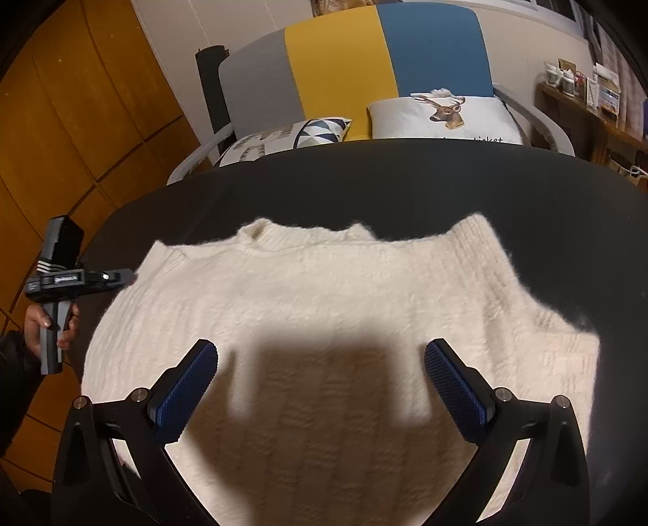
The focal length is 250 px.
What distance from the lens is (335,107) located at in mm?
822

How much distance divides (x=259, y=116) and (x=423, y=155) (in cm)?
88.0

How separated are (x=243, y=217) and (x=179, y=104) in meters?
1.489

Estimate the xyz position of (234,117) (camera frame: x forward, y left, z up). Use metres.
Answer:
(0.957, 0.397, 0.708)

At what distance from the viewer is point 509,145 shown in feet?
1.005

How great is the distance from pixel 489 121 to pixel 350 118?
0.522 m

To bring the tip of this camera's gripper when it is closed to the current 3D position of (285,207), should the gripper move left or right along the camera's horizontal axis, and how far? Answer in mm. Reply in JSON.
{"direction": "left", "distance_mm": 48}

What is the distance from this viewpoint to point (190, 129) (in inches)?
51.04

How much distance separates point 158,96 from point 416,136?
145.3 cm

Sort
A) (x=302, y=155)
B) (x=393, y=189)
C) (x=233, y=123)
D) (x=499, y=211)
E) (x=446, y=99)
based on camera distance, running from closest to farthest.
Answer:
(x=499, y=211)
(x=393, y=189)
(x=302, y=155)
(x=446, y=99)
(x=233, y=123)

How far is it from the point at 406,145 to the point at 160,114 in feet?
4.825

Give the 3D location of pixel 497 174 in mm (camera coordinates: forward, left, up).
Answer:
(260, -243, 130)

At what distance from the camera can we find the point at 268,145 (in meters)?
0.770

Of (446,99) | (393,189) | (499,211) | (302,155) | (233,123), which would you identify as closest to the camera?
(499,211)

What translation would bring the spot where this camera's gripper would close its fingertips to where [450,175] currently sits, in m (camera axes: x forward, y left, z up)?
(0.152, -0.171, 0.160)

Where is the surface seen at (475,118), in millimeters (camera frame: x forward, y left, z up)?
(530, -457, 444)

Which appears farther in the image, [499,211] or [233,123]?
[233,123]

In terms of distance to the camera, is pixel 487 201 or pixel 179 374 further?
pixel 487 201

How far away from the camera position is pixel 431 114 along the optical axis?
58.7cm

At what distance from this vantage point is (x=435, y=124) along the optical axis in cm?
57.7

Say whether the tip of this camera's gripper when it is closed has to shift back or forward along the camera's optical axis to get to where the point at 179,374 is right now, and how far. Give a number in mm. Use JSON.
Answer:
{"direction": "back", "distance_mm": 52}

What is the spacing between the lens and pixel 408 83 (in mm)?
665

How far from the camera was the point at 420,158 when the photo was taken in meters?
0.326

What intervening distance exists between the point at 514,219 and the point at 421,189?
0.390 ft

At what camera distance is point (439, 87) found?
631 mm

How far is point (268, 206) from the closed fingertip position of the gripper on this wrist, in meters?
0.261

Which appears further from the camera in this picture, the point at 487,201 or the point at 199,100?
the point at 199,100
